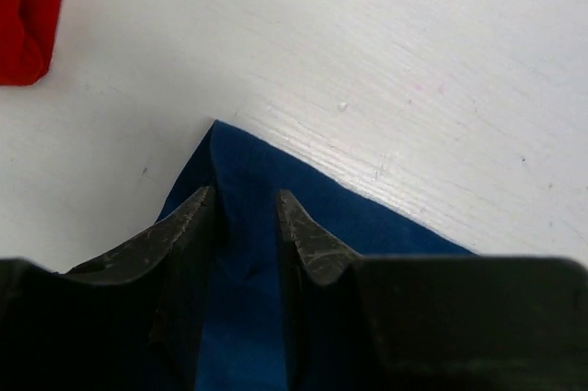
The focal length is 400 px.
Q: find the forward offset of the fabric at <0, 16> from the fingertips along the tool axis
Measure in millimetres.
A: Something like 42 mm.
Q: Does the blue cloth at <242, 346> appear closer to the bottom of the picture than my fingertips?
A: Yes.
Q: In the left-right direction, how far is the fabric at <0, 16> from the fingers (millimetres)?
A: Something like 86 mm left.
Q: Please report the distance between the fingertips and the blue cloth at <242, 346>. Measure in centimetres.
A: I'd put it at 7.7 cm.
